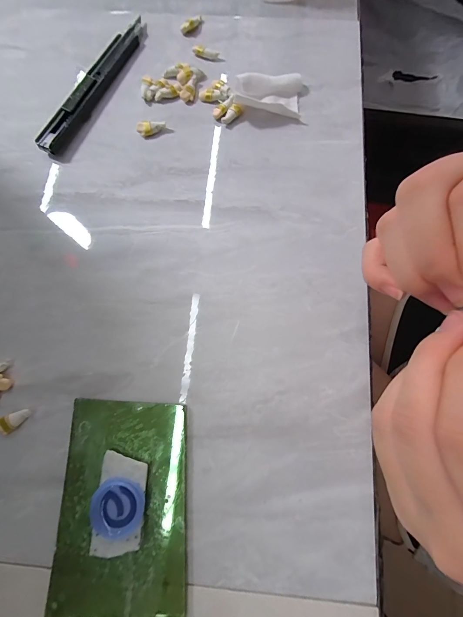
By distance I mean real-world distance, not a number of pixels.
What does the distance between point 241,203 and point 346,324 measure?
0.352 ft

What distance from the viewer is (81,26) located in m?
0.238

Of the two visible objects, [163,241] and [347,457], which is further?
[163,241]

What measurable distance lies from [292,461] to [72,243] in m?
0.195

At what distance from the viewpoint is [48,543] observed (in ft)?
0.494

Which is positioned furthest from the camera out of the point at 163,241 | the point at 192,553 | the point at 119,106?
the point at 119,106

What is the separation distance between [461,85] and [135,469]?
663 mm

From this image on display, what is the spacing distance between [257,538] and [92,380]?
0.127 metres

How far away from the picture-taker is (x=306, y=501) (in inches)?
6.00

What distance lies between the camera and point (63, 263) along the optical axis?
188mm

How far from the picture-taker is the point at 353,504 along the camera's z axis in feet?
0.499

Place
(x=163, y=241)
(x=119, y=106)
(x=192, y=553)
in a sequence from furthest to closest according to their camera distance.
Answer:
1. (x=119, y=106)
2. (x=163, y=241)
3. (x=192, y=553)

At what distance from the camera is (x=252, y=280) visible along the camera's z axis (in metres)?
0.184

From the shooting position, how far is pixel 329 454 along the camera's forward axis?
0.158 m

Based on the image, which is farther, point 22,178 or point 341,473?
point 22,178

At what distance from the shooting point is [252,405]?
16.7 centimetres

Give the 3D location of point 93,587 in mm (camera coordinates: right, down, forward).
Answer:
(-69, 140, 142)

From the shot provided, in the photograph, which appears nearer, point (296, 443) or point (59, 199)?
point (296, 443)

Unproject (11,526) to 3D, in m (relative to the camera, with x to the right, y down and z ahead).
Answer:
(-0.118, 0.117, 0.152)

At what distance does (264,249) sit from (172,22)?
0.706 ft

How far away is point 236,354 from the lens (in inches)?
6.84

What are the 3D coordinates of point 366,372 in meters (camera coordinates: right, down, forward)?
(0.081, 0.038, 0.169)

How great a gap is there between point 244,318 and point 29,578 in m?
0.177
